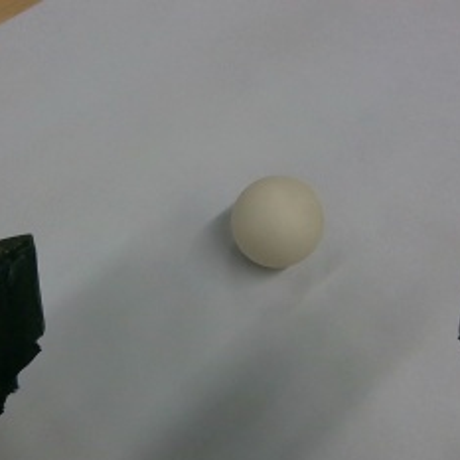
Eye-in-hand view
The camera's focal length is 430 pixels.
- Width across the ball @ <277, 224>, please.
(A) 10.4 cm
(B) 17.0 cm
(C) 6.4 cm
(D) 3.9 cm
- (D) 3.9 cm
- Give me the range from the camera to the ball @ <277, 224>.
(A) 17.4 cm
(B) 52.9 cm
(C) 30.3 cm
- (A) 17.4 cm
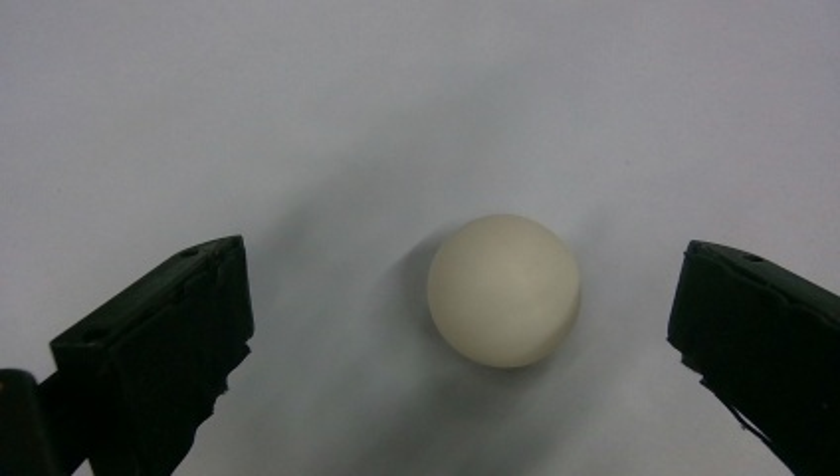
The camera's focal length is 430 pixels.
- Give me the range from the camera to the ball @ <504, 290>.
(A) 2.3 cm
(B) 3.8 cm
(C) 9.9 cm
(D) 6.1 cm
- (C) 9.9 cm
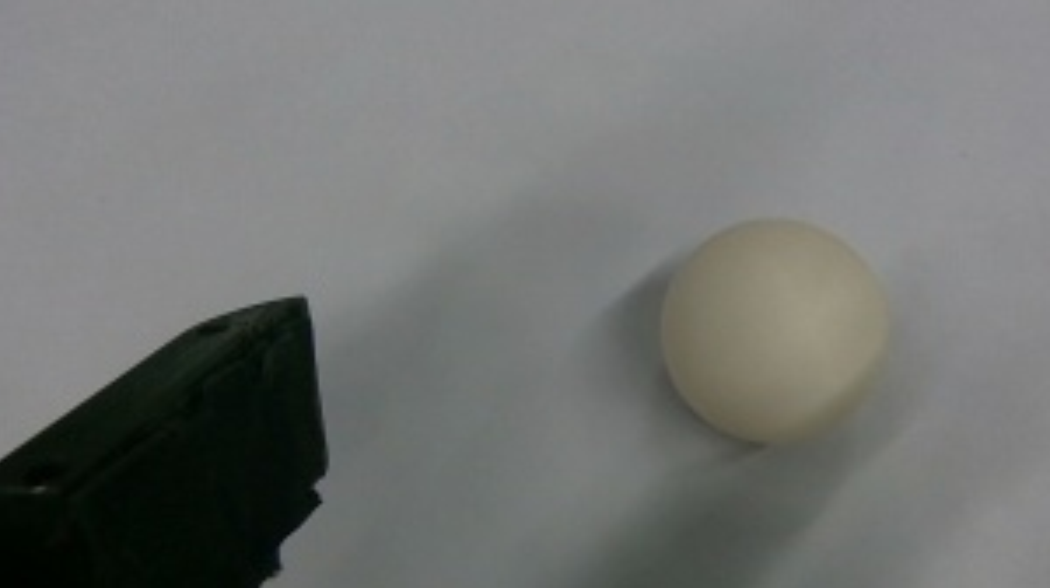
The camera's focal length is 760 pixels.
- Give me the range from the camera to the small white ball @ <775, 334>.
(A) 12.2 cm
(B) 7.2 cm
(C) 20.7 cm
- (A) 12.2 cm
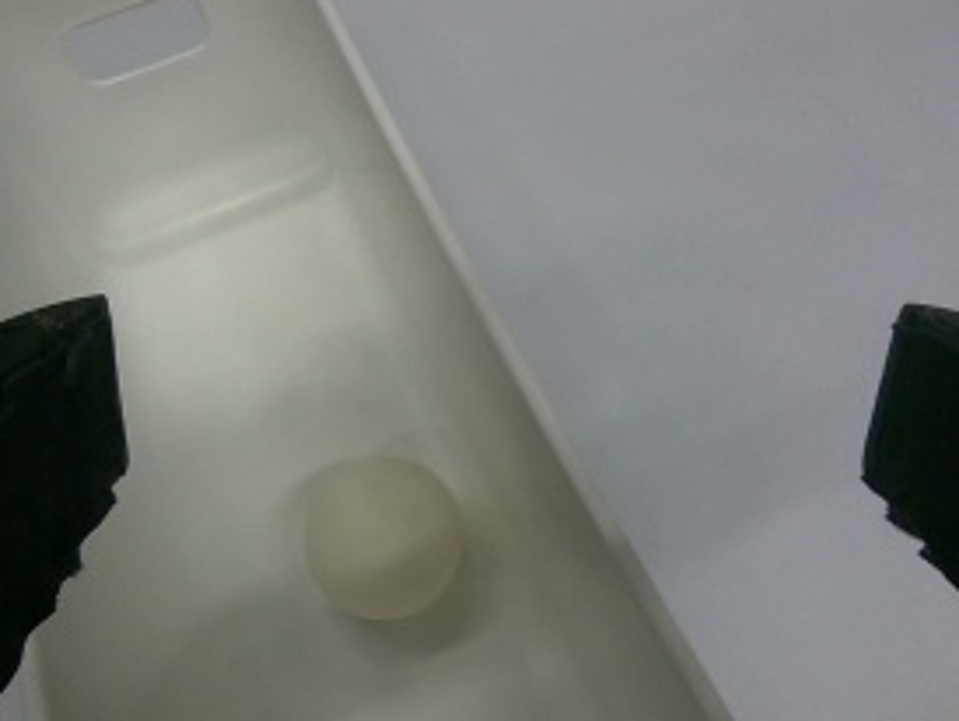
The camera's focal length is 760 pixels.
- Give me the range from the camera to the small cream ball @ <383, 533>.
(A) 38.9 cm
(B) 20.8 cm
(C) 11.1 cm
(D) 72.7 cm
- (B) 20.8 cm
